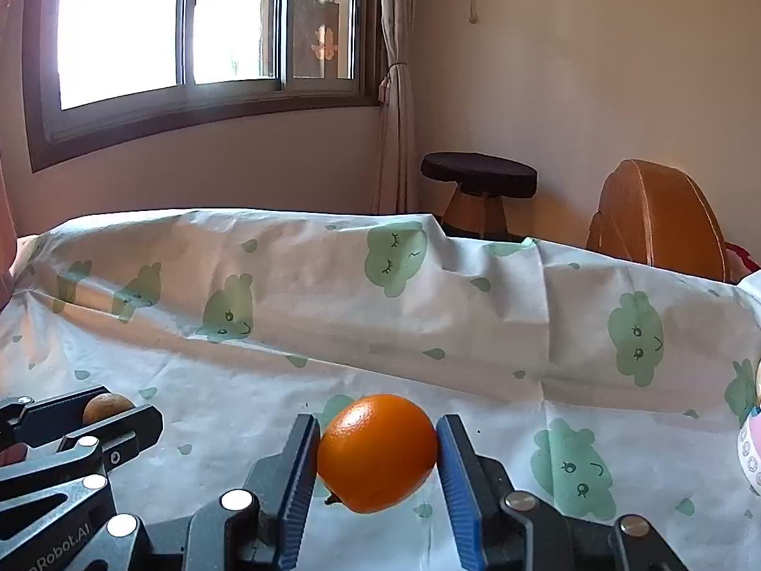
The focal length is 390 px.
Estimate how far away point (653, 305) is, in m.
0.222
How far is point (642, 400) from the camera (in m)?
0.208
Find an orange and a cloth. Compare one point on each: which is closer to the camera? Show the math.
Orange: at (378, 450), depth ~ 10.6 cm
Cloth: at (606, 378), depth ~ 21.5 cm
Compare the depths: 10.6 < 21.5
Closer to the camera: orange
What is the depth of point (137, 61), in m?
0.929
